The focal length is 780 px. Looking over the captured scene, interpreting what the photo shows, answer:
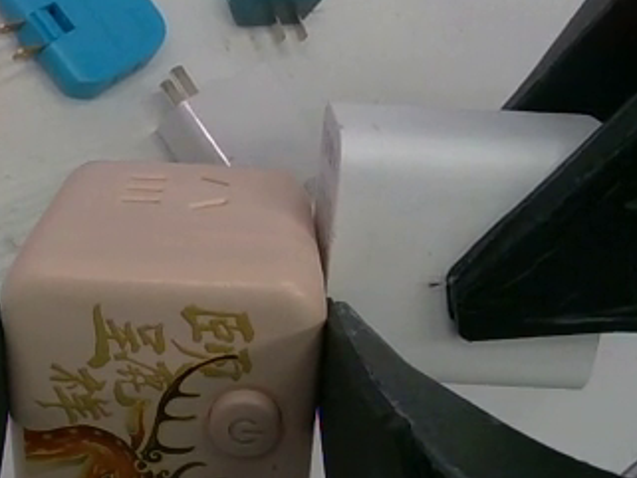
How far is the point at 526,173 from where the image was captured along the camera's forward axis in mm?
146

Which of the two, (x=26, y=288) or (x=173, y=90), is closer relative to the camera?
(x=26, y=288)

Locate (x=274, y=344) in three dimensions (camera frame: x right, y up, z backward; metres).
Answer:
(-0.008, -0.017, -0.130)

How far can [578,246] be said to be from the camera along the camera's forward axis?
14.2cm

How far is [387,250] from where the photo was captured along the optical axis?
149 millimetres

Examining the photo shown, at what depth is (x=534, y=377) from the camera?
6.42 inches

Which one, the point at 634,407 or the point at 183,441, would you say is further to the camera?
the point at 634,407

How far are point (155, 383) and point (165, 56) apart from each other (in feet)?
0.783

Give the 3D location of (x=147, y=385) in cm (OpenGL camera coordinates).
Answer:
(-2.9, -2.5, -13.1)

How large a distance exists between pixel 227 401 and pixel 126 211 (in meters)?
0.042

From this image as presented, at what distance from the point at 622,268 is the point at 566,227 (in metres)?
0.014

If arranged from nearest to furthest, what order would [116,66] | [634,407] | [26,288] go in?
[26,288] < [116,66] < [634,407]

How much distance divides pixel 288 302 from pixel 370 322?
30 millimetres

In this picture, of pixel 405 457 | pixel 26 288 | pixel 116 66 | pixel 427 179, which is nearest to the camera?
pixel 405 457

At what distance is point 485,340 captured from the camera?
0.158m

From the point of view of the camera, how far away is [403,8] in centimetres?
43.1

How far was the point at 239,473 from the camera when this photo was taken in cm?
13.8

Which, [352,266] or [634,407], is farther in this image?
[634,407]

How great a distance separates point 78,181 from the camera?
0.157 meters

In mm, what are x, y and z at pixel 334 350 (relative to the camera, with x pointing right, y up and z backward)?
(2, -18, -127)

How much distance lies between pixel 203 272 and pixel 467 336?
0.054 metres

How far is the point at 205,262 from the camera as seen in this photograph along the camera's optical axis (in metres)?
0.131

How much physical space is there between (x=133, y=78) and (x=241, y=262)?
22.0cm
